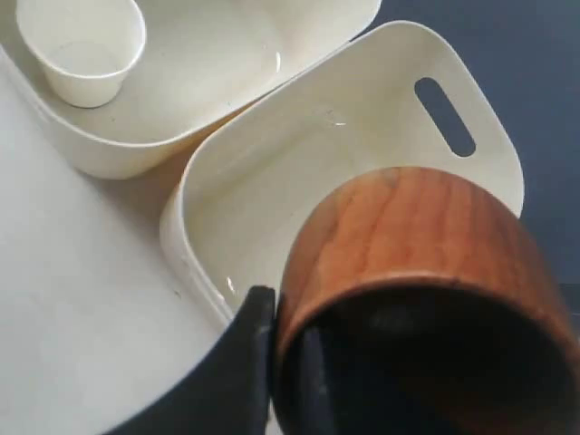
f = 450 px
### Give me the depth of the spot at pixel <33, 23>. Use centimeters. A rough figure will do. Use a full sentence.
The distance between the lens and the spot at pixel <33, 23> is 33 centimeters.

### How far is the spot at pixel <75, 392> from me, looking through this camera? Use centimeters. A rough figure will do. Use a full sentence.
Measured from the camera, the spot at pixel <75, 392> is 32 centimeters away.

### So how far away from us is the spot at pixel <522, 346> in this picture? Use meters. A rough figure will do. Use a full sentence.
In this image, the depth of the spot at pixel <522, 346> is roughly 0.11 meters.

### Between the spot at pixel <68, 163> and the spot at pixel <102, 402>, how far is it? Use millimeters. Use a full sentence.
The spot at pixel <102, 402> and the spot at pixel <68, 163> are 177 millimeters apart.

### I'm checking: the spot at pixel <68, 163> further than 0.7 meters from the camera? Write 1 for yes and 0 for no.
0

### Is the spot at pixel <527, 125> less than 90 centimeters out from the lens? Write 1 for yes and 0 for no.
1

